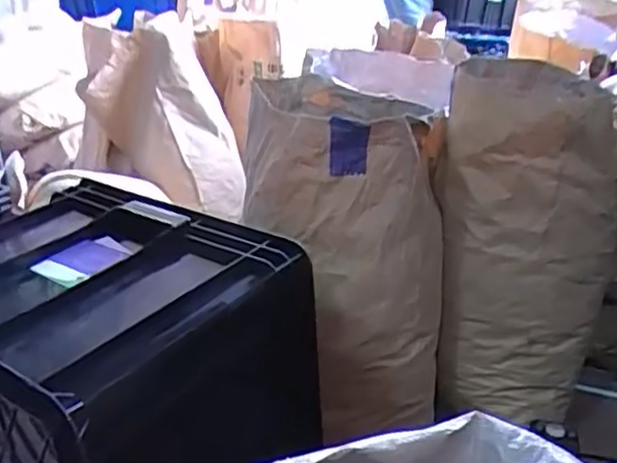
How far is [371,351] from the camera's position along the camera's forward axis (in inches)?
39.65

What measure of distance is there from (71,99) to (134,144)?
64.6cm

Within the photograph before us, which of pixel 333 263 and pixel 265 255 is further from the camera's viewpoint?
pixel 333 263

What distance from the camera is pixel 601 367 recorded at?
1328 mm

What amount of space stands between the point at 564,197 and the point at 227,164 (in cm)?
123.1

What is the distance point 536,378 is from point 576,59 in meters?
0.78

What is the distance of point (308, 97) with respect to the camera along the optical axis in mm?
1160

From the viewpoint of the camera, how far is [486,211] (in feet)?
3.43

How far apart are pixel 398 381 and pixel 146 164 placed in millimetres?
1297

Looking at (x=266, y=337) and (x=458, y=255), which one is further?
(x=458, y=255)

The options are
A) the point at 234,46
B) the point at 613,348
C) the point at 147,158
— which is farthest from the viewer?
the point at 234,46

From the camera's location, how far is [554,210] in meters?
0.98

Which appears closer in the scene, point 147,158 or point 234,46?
point 147,158

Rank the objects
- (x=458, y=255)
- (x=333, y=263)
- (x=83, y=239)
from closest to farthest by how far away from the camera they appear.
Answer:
(x=83, y=239) → (x=333, y=263) → (x=458, y=255)

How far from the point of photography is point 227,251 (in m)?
0.71

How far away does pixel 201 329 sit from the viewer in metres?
0.63

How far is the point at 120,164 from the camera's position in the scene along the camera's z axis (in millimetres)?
2171

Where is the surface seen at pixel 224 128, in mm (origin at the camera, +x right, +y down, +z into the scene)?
(-264, -323, 2056)

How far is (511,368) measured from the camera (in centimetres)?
110.3

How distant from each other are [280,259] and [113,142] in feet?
5.34

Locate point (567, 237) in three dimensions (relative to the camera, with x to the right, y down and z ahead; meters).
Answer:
(0.404, 0.009, 1.005)

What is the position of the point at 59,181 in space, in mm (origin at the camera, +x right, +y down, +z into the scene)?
(-642, -130, 1706)

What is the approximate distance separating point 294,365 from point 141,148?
159.0cm
